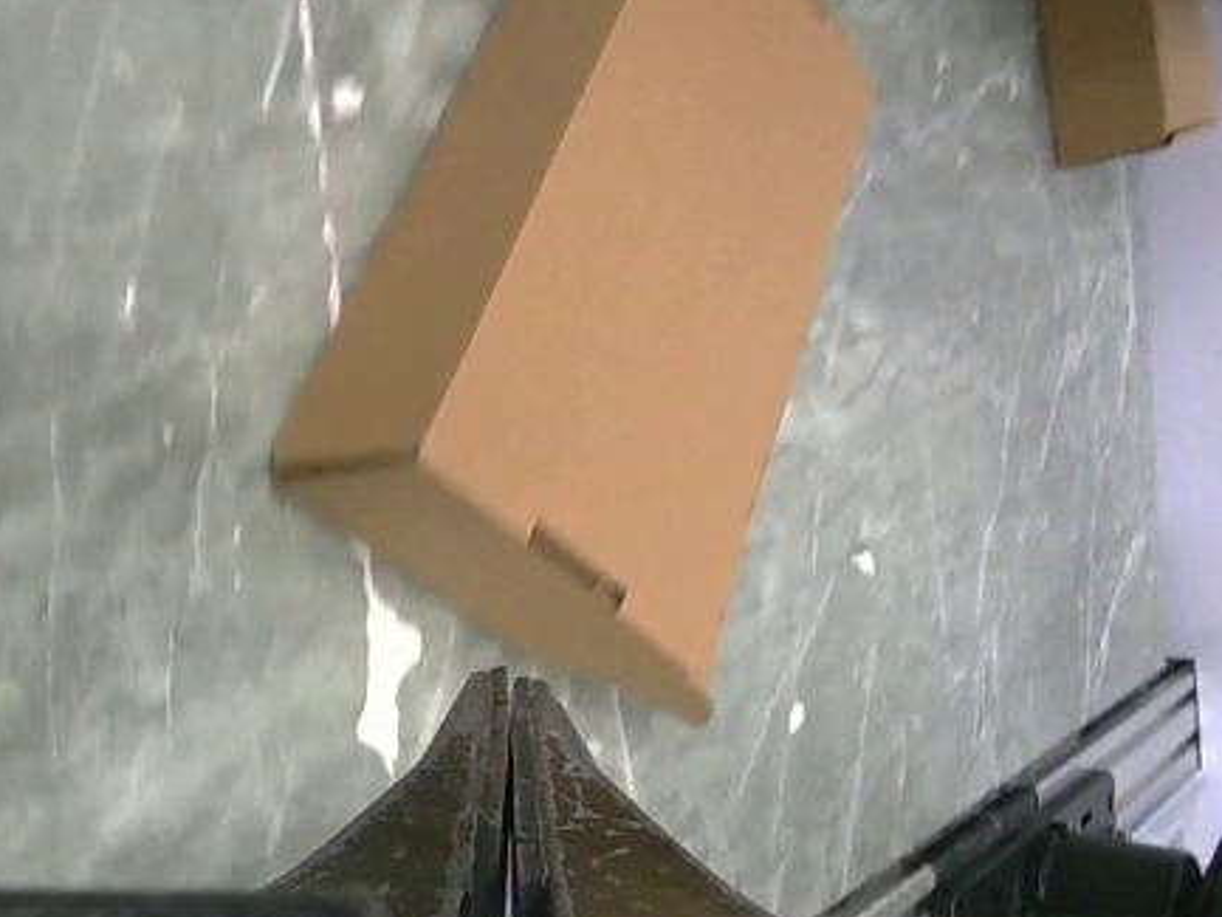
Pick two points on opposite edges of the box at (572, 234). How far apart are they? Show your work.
Actual size ≈ 10.4 cm
Edges: (417, 170), (805, 332)
Size in the image = √((805 - 417)² + (332 - 170)²) = 420 px
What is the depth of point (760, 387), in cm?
26.8
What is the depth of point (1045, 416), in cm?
53.8
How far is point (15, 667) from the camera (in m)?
0.20
